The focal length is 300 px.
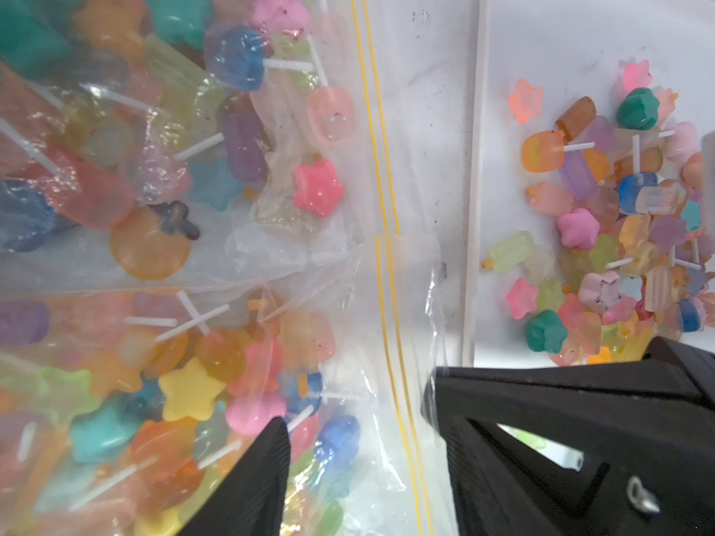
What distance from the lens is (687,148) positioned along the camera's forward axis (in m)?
0.184

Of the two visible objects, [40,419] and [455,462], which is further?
[40,419]

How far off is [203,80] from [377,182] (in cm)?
8.0

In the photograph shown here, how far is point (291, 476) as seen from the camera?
0.451 feet

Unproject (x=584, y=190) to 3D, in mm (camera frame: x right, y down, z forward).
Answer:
(133, -43, 168)

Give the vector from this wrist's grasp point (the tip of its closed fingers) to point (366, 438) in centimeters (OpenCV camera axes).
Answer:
(-0.1, 3.0, 5.5)

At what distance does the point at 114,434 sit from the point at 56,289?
0.056 meters

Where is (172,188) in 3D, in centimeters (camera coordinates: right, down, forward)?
(-7.3, -3.0, 12.4)

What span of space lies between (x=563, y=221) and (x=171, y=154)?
0.653 ft

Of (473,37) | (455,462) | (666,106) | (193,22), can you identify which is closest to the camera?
(455,462)

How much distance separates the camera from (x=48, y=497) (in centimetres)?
11.7

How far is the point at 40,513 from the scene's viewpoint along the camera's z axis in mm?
117

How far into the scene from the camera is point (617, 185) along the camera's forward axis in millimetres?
169

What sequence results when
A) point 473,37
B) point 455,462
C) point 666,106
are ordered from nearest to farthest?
point 455,462, point 473,37, point 666,106

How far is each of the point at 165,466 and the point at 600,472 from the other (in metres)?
0.158

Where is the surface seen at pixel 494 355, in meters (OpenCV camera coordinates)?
(0.080, 0.048, 0.171)

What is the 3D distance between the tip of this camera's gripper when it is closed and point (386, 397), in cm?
6.1

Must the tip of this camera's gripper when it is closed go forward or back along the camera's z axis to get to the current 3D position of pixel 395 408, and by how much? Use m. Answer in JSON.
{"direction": "forward", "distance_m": 0.060}

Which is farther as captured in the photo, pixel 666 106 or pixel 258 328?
pixel 666 106

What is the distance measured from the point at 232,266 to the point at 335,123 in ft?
0.246

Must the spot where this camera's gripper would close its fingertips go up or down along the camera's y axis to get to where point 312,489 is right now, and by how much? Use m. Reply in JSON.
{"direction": "down", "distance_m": 0.047}

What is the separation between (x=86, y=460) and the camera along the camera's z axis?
0.118 metres

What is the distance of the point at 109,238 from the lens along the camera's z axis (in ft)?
0.405

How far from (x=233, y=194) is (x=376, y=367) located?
0.101 metres

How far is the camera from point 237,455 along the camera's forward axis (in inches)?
5.10

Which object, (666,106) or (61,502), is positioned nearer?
(61,502)

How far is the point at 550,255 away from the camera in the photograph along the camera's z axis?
0.563 ft
